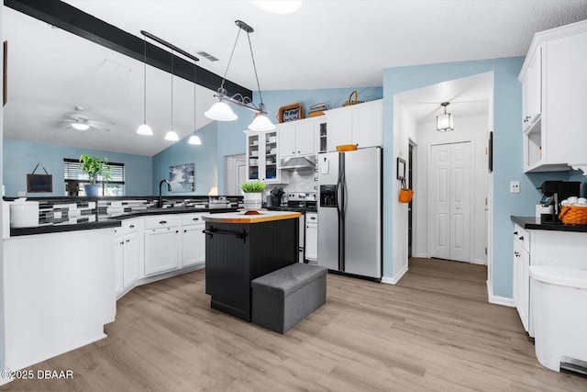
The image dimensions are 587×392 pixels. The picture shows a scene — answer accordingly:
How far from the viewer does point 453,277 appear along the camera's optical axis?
12.5ft

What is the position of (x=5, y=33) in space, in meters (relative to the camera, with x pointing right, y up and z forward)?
(-3.79, 2.14, 3.61)

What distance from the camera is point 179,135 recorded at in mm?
7598

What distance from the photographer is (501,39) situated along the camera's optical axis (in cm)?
257

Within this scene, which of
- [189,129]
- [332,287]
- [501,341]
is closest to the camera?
[501,341]

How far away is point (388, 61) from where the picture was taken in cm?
338

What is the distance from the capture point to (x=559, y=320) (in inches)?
66.1

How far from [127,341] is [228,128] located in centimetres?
504

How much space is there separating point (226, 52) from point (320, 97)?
1.85 metres

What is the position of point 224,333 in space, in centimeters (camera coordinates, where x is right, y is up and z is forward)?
(-57, -112, 224)

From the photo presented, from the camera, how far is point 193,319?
8.25 feet

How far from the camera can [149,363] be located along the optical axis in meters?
1.85

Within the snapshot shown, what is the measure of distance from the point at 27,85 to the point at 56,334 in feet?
16.0

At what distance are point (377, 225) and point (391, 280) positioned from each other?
74cm

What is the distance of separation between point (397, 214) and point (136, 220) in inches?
131

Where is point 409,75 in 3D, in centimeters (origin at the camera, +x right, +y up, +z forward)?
(145, 151, 344)

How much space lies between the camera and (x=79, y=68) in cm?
448

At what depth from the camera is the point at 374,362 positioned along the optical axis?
1859mm

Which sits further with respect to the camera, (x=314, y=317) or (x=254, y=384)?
(x=314, y=317)

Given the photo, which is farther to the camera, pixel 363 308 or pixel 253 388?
pixel 363 308

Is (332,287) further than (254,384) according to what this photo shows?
Yes

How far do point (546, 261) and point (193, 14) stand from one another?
12.6 ft

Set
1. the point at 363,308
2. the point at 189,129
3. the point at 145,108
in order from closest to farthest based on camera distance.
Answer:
1. the point at 363,308
2. the point at 145,108
3. the point at 189,129
